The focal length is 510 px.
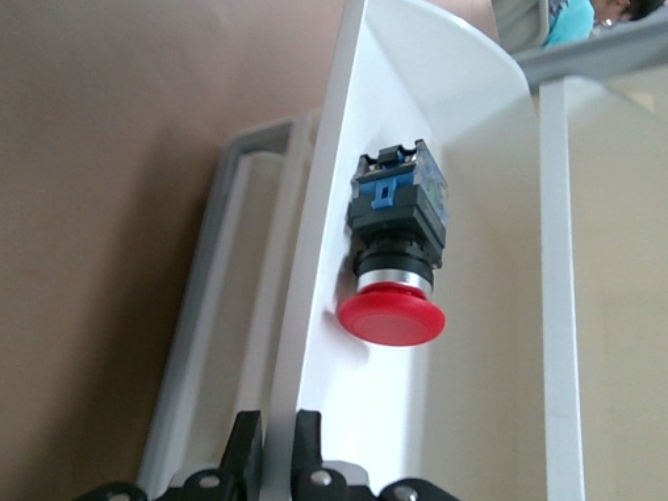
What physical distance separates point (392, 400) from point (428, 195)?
0.313ft

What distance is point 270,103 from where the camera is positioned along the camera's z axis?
419mm

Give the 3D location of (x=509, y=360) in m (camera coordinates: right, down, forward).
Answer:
(0.116, 0.073, 0.343)

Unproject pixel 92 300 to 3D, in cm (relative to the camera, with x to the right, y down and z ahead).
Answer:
(-12.9, 2.7, 26.6)

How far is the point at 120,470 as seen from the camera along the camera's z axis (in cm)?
27.4

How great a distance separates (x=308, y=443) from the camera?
0.453 ft

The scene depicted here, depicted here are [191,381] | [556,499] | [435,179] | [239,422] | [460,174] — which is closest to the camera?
[239,422]

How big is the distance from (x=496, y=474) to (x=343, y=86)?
0.24 m

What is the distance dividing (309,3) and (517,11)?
156.3 centimetres

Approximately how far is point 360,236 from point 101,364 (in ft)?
0.54

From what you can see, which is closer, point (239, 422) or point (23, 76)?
point (239, 422)

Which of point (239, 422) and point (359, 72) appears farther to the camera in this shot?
point (359, 72)

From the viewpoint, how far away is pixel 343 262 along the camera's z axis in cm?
20.0

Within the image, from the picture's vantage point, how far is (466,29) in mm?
241

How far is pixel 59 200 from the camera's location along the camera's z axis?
0.25 m

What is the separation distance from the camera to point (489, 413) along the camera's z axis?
309mm

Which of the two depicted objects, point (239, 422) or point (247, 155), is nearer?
point (239, 422)

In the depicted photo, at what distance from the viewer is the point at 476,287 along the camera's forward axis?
0.33 meters

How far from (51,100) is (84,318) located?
0.372 ft

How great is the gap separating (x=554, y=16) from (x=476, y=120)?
1691 millimetres

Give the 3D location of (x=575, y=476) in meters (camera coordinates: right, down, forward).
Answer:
(0.088, 0.082, 0.188)

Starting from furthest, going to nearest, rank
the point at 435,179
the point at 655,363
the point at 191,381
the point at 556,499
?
the point at 655,363 → the point at 191,381 → the point at 435,179 → the point at 556,499

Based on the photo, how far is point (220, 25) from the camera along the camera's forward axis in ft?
1.21
